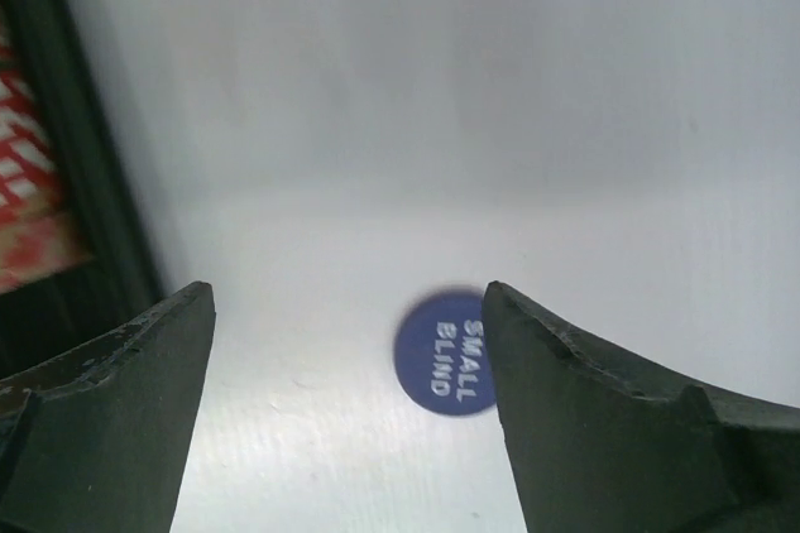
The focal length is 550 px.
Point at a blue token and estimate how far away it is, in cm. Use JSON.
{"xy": [441, 355], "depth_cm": 19.9}
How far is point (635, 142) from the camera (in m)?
0.185
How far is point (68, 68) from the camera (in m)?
0.168
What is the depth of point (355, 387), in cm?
20.6
